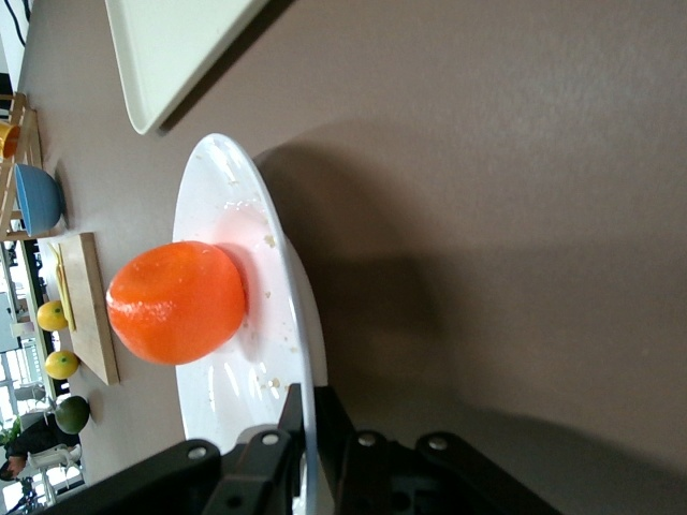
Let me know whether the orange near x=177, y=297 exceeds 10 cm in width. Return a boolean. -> False
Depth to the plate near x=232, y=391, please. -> 26.2 cm.
